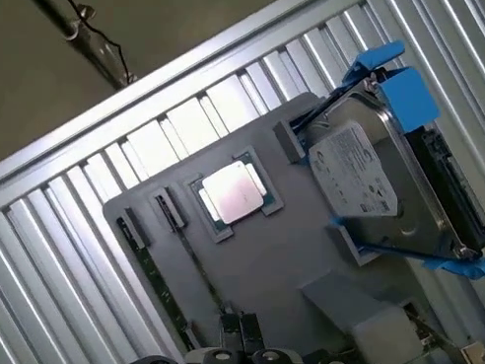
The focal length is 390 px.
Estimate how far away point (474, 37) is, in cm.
33.2
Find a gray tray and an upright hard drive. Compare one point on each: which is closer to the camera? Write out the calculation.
Gray tray: pixel (288, 272), depth ≈ 32.8 cm
Upright hard drive: pixel (362, 169), depth ≈ 22.8 cm
Depths: 22.8 < 32.8
Answer: upright hard drive
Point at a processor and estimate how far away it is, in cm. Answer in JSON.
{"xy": [233, 191], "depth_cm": 31.4}
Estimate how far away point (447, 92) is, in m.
0.33
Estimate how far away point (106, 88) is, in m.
1.14
